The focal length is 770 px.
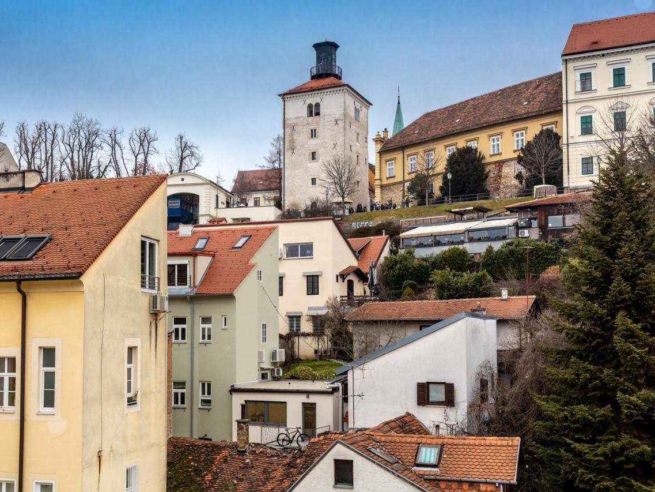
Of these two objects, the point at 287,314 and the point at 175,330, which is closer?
the point at 175,330

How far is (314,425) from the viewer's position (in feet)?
97.1

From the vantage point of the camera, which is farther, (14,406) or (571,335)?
(571,335)

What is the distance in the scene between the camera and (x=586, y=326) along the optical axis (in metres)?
21.3

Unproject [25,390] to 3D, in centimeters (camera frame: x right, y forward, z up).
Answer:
(-690, 1751, -329)

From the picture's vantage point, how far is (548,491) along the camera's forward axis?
71.8 ft

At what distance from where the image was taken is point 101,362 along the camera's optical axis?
59.1 ft

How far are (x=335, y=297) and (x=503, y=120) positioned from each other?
37516mm

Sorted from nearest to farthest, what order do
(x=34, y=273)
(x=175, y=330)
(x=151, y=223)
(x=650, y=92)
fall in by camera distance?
(x=34, y=273)
(x=151, y=223)
(x=175, y=330)
(x=650, y=92)

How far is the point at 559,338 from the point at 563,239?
22323mm

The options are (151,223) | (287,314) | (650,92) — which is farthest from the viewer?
(650,92)

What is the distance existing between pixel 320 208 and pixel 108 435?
60.9m

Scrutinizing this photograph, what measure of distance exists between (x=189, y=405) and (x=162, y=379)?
11557 mm

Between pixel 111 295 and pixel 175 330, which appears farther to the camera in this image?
pixel 175 330

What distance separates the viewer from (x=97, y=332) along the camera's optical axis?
1781cm

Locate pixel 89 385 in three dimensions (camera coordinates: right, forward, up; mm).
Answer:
(-5420, 17482, -3176)

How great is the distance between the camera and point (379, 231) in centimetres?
6104

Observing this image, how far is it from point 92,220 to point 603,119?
182 ft

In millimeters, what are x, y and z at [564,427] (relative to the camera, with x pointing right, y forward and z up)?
(6392, 21000, -4901)

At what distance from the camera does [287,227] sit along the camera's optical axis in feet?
154

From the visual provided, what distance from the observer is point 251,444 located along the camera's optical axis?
26.2 metres

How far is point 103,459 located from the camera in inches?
706

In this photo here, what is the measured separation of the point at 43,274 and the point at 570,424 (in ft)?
45.2
